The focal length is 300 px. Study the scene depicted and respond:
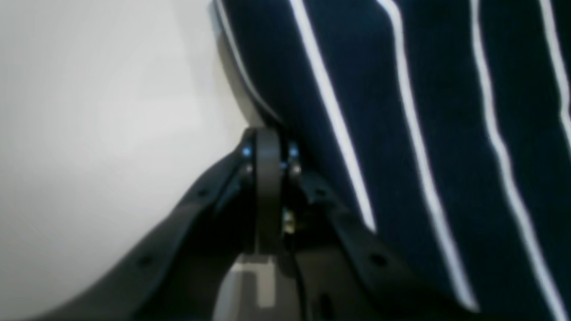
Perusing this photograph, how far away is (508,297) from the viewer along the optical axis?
128 millimetres

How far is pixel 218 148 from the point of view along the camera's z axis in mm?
124

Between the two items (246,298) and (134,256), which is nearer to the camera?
(134,256)

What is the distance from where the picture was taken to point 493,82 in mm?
139

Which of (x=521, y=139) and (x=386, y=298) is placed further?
(x=521, y=139)

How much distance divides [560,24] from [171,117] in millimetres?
180

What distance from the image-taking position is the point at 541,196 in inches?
5.37

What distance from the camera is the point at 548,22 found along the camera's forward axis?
0.143 meters

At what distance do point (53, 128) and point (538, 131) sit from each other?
0.695ft

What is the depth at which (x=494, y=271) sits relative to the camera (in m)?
0.130

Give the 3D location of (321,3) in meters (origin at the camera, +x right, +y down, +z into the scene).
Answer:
(0.013, -0.060, 0.115)

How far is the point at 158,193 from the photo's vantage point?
11.9 cm

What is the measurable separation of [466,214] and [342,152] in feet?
0.206

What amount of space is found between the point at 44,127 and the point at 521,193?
20.5 centimetres

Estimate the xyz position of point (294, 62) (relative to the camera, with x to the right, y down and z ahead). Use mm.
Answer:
(3, -36, 109)

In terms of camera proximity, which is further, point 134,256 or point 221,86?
point 221,86

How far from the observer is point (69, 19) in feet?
0.389

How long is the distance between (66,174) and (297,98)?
0.099m

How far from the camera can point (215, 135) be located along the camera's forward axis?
12.4 cm

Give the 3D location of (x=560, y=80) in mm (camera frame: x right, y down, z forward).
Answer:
(125, -36, 142)
